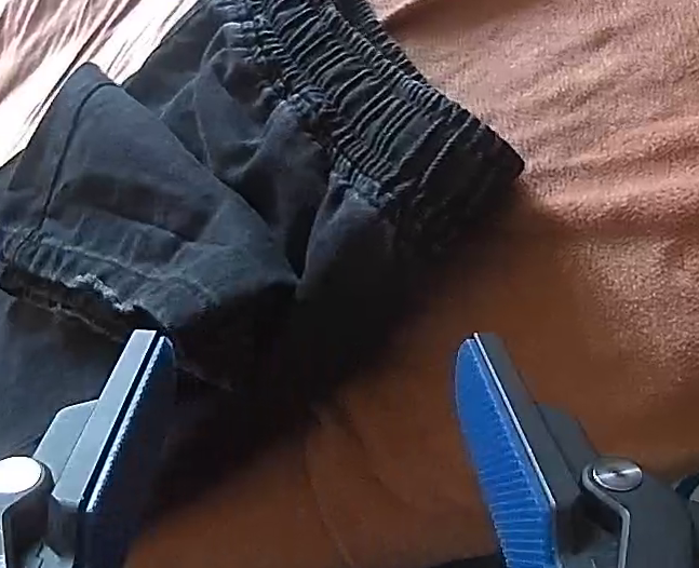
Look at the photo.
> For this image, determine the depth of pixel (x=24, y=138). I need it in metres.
roughly 0.531 m
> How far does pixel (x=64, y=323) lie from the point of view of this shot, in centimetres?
roughly 34.0 cm
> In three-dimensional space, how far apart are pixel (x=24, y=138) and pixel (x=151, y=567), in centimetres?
roughly 41.0 cm
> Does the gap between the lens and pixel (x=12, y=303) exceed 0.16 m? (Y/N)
Y
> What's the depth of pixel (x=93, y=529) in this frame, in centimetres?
roughly 7.9 cm
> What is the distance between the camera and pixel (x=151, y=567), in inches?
roughly 10.3 in
